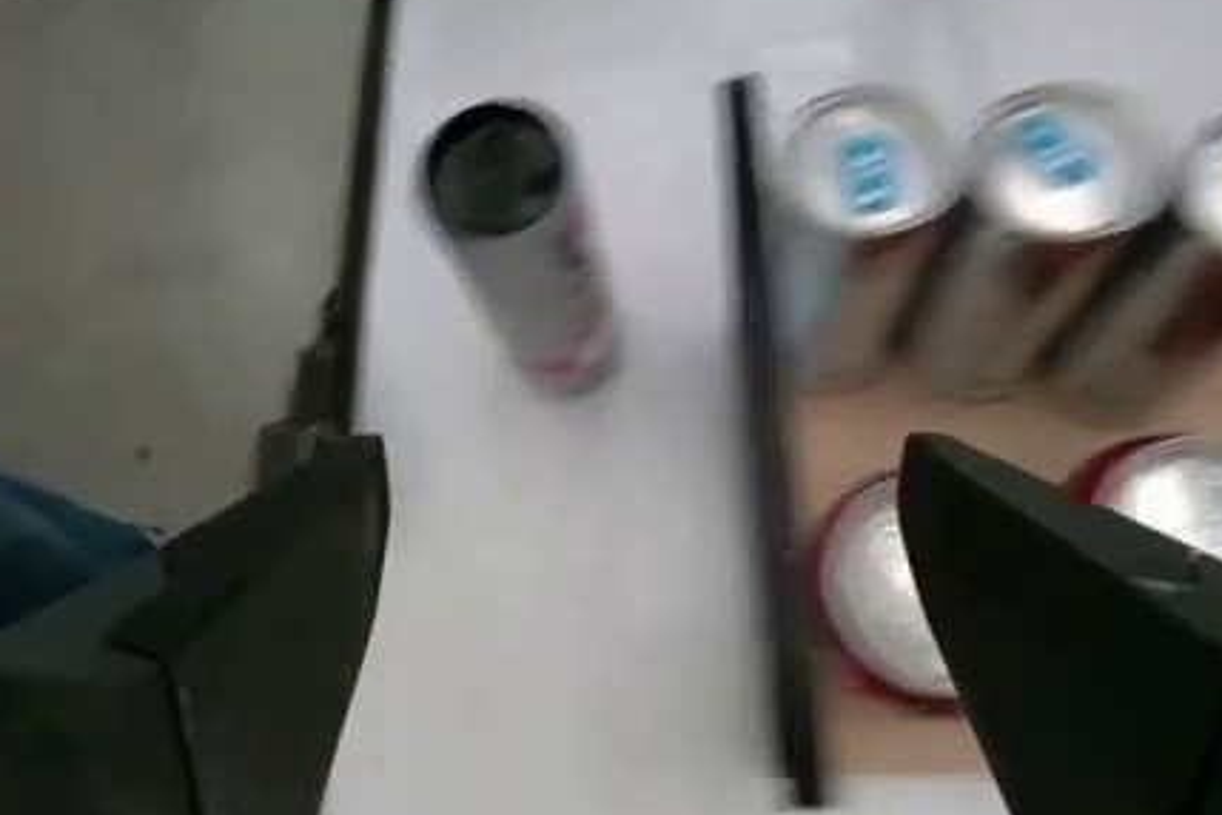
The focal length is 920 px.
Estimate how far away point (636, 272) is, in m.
0.464
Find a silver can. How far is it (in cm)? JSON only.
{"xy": [1069, 172], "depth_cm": 25.2}
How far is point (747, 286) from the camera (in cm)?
25.2
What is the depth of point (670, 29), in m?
0.523
